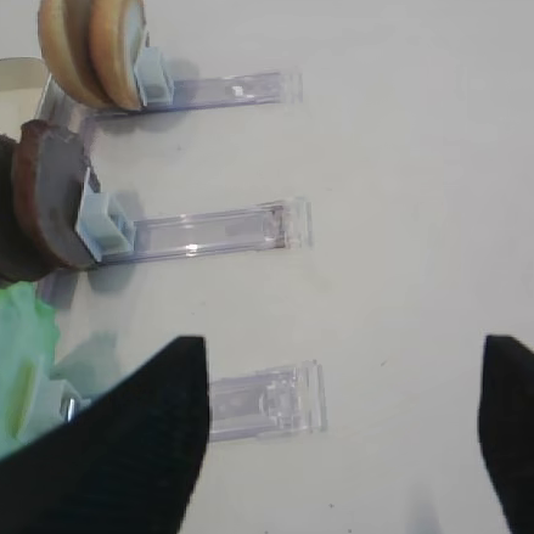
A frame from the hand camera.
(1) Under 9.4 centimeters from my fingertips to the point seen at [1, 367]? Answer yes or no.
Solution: no
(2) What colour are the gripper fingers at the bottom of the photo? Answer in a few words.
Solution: Black
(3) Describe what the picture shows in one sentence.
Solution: Toy-like burger ingredients, including bun-shaped pieces, dark brown patties and a green item, stand along the left at the ends of clear plastic rails on a pale surface, with dark gripper fingers in the foreground.
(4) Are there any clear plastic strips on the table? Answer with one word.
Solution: Yes
